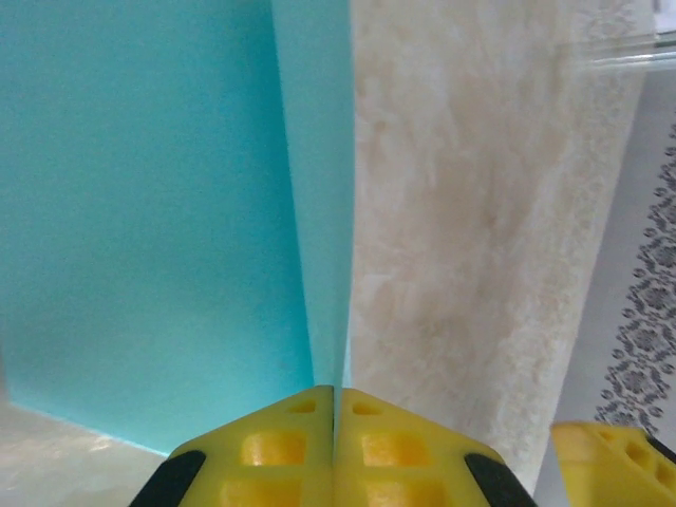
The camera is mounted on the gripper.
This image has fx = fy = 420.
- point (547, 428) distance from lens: 53.2cm.
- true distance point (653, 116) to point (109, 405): 76.4cm.
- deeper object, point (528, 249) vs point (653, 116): Point (653, 116).
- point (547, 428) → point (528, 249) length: 32.4cm.
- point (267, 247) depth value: 13.5cm.
